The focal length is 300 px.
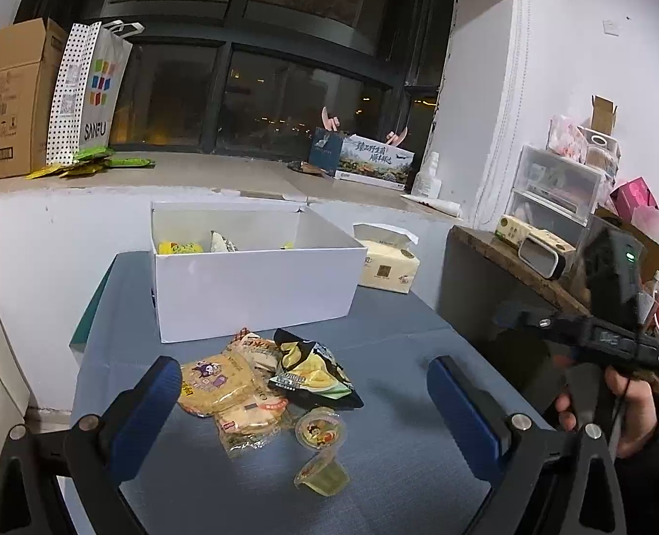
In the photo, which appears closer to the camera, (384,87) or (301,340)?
(301,340)

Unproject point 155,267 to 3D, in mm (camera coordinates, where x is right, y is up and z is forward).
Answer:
(-178, 1, 270)

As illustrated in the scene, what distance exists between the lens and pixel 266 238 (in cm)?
55.5

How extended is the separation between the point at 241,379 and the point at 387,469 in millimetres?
169

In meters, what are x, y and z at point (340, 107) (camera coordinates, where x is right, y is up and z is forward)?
(0.054, 0.642, 1.083)

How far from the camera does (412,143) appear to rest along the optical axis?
110.7 centimetres

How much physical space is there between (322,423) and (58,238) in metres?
0.571

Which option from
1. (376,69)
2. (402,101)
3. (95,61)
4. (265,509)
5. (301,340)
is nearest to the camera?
(265,509)

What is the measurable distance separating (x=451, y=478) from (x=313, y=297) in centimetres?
29.3

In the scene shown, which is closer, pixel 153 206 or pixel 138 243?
pixel 153 206

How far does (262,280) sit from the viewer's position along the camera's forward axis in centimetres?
34.9

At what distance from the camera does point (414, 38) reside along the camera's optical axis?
973 mm

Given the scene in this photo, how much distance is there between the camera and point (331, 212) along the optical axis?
64.1 centimetres

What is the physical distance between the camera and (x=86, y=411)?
0.191m

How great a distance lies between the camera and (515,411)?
0.339 meters

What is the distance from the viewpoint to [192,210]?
0.451 m

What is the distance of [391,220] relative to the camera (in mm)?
722

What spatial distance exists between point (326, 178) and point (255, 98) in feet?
1.379

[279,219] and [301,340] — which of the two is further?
[279,219]

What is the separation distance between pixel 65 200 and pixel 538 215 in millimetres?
1272

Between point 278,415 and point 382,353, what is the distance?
19.8 cm

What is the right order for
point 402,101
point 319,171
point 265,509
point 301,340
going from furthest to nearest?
point 402,101
point 319,171
point 301,340
point 265,509

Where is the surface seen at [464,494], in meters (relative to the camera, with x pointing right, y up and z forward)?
(0.145, -0.230, 0.217)
